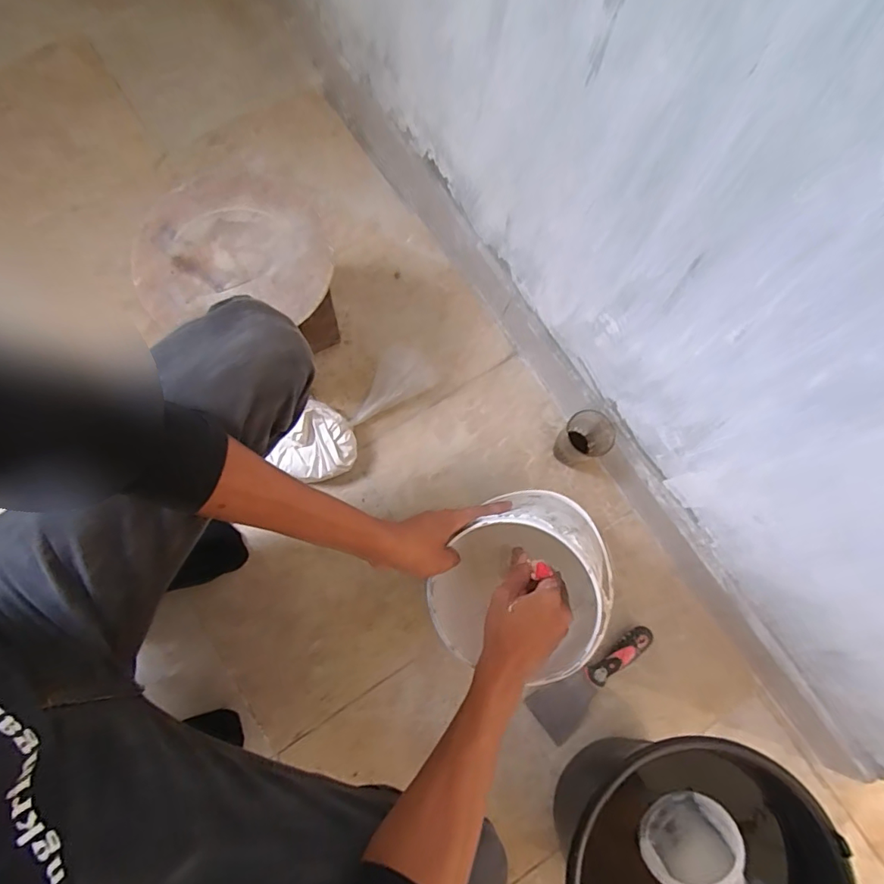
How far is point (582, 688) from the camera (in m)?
0.683
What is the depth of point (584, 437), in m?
0.702
